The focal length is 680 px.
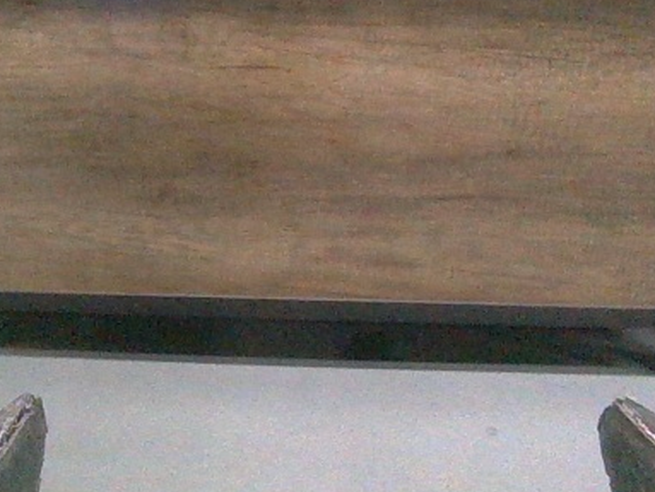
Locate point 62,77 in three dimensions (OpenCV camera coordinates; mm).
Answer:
(-274, -175, 687)

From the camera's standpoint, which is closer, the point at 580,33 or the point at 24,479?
the point at 24,479

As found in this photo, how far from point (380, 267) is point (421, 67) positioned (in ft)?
0.779

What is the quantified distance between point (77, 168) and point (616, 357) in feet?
2.425

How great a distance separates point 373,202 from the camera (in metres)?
0.773

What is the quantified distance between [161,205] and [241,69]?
184 millimetres

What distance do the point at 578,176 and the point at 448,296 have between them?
198mm

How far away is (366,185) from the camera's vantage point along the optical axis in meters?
0.762

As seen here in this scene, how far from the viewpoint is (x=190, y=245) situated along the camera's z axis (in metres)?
0.795

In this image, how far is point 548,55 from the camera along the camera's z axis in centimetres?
70.1

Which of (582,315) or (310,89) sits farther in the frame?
(582,315)

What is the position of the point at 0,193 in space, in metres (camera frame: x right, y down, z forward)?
(-0.376, -0.061, 0.754)

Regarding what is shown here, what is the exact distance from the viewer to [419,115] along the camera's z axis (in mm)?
724

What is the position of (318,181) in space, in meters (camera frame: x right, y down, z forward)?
(-0.011, -0.070, 0.758)

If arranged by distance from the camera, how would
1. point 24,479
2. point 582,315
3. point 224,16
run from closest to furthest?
1. point 24,479
2. point 224,16
3. point 582,315

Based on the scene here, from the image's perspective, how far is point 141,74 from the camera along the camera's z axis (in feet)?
2.261

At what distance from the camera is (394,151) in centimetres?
74.2

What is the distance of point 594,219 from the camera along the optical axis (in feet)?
2.608

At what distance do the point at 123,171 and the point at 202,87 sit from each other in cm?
13.4

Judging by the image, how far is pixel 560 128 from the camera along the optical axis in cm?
74.0

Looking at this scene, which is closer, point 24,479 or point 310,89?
point 24,479

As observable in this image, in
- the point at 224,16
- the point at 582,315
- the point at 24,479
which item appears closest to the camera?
the point at 24,479

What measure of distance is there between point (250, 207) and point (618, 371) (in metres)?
0.538
